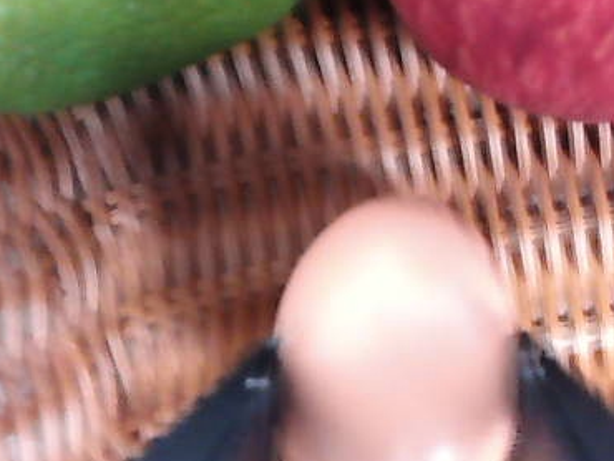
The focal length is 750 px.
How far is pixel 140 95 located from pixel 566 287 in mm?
91

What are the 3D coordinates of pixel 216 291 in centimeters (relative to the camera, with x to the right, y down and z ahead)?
(-1.8, 1.2, 15.3)

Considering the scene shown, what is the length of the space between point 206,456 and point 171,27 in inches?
2.36

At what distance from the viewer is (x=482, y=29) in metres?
0.082

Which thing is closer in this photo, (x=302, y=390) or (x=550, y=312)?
(x=302, y=390)

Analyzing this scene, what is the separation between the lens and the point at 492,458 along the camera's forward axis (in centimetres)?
11.0

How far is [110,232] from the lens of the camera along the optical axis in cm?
15.4

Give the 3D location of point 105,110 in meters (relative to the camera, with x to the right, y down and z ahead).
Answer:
(-0.038, -0.023, 0.151)

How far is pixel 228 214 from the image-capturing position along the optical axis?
151 millimetres

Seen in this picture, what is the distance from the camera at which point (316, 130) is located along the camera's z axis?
0.477ft

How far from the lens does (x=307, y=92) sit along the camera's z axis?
0.144 m

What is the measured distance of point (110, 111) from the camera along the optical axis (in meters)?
0.150

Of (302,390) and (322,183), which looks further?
(322,183)

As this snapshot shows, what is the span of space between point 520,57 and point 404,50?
58mm

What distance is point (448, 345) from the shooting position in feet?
0.358

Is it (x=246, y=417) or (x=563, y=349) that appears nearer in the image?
(x=246, y=417)

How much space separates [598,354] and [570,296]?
0.013m
